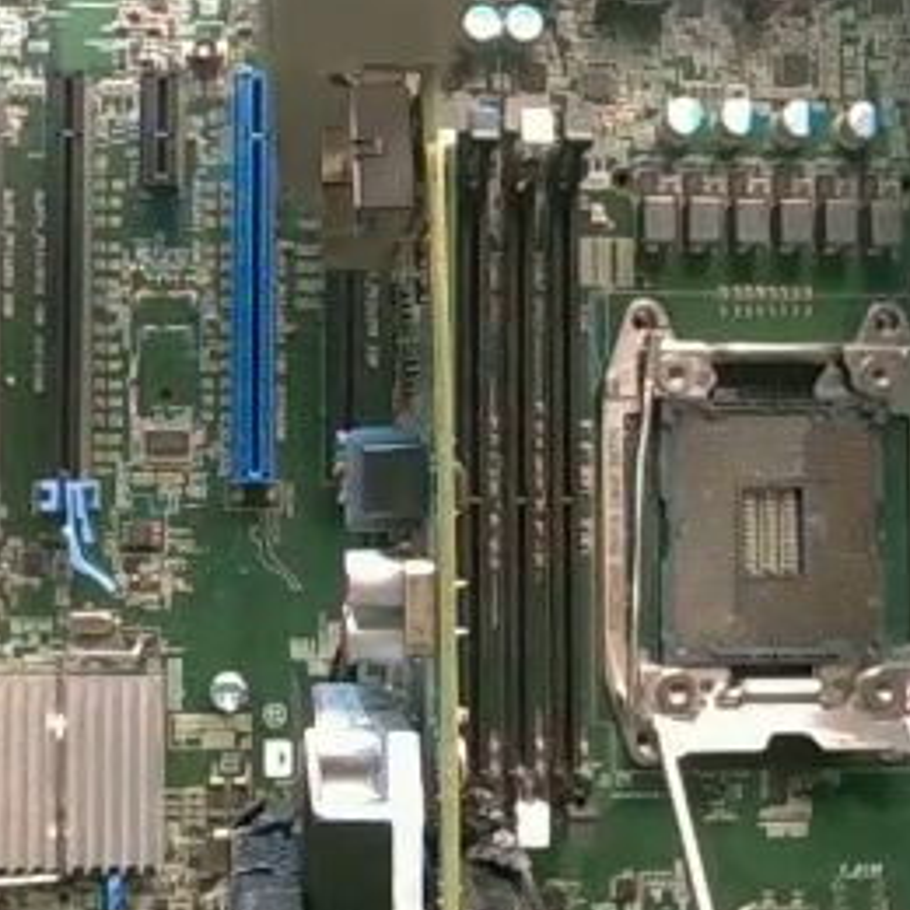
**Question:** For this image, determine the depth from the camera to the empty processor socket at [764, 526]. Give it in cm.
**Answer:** Approximately 30.8cm.

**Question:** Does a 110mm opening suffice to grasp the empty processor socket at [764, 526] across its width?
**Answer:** Yep.

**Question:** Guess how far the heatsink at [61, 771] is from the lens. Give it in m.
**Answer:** Approximately 0.298m.

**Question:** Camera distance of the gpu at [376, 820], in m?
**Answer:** Approximately 0.122m.

